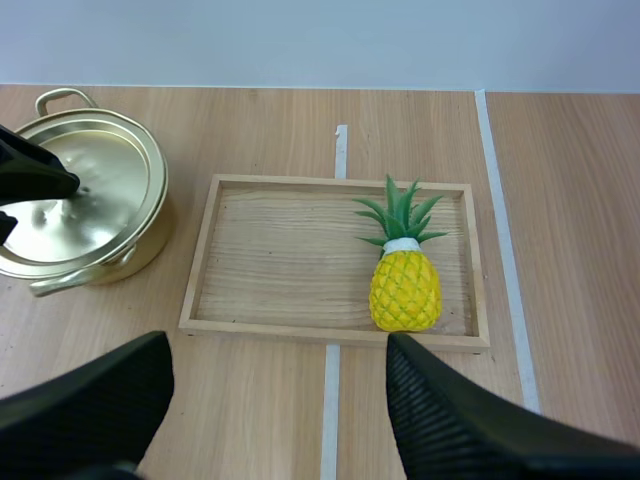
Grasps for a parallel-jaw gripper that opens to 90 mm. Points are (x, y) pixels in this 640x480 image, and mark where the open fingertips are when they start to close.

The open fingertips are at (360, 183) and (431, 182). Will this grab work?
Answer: No

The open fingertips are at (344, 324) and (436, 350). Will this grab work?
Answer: No

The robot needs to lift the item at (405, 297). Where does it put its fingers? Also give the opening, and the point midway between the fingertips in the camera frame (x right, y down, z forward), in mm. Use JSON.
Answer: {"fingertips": [[363, 269], [443, 277]], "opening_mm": 68, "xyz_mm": [68, 26, 330]}

